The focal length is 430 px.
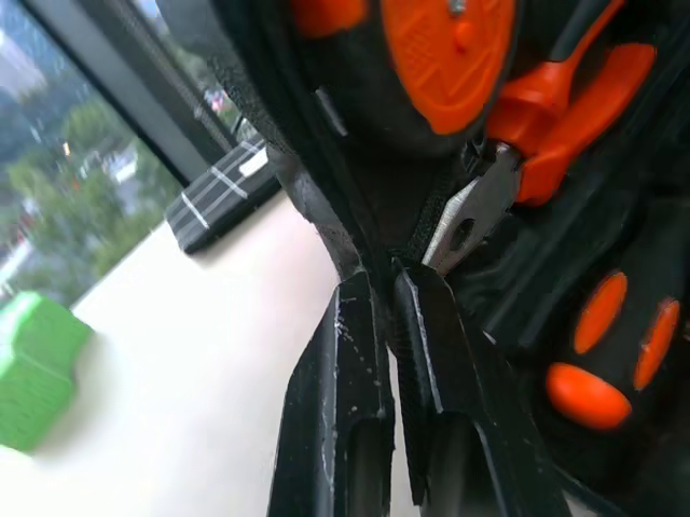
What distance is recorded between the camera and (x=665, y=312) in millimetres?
119

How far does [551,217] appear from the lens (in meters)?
0.143

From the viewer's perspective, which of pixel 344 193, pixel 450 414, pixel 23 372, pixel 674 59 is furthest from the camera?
pixel 23 372

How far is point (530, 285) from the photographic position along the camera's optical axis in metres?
0.133

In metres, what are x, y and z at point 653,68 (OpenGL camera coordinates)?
(0.097, 0.060, -0.132)

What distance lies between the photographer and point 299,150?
70mm

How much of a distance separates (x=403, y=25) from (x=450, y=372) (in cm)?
5.5

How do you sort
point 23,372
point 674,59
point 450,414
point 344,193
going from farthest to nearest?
1. point 23,372
2. point 674,59
3. point 344,193
4. point 450,414

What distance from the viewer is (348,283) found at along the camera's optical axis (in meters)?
0.083

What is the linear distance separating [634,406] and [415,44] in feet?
0.365

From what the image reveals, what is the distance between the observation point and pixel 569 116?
0.429 ft

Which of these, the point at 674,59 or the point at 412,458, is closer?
the point at 412,458

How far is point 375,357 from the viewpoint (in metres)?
0.064

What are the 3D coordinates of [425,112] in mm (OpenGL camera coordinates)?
(15, 27, -79)

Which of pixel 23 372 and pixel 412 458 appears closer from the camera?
pixel 412 458

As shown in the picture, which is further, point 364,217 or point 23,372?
point 23,372

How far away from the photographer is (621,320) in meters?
0.123

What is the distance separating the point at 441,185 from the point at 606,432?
0.083 metres

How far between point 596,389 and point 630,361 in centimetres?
1.2

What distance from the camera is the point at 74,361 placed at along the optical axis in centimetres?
29.5

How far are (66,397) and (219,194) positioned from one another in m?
0.188

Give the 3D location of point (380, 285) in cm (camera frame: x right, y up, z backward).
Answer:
(0.7, -0.6, -9.2)

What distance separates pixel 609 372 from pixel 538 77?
0.084 metres
